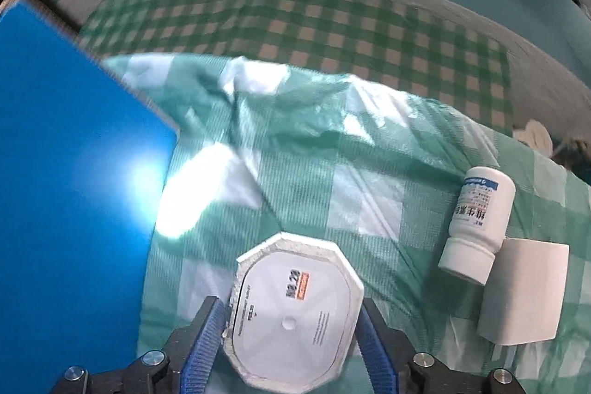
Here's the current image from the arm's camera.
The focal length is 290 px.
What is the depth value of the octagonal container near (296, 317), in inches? The octagonal container near (296, 317) is at a depth of 4.3 in.
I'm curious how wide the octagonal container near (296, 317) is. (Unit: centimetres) From the image, the width of the octagonal container near (296, 317) is estimated at 5.2 cm.
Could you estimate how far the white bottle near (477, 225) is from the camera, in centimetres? The distance between the lens and the white bottle near (477, 225) is 10.0 cm.
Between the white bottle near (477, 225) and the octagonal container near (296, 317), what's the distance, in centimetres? The distance from the white bottle near (477, 225) to the octagonal container near (296, 317) is 8.4 cm.
